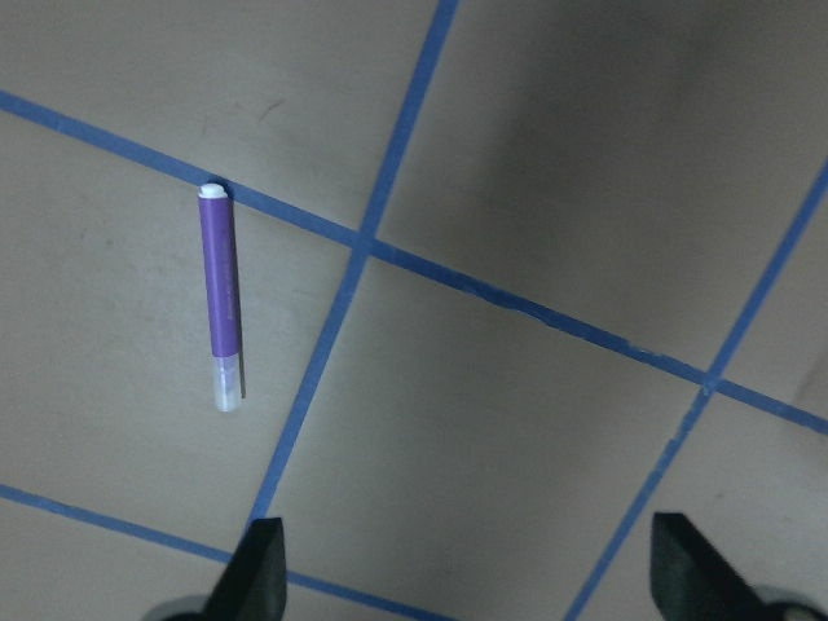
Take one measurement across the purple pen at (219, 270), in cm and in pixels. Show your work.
True size ≈ 13.9 cm
Endpoints: (213, 183), (231, 409)
Size in pixels = √((231 - 213)² + (409 - 183)²) = 227 px
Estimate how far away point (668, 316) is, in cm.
37.6
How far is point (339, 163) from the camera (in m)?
0.333
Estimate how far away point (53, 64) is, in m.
0.308
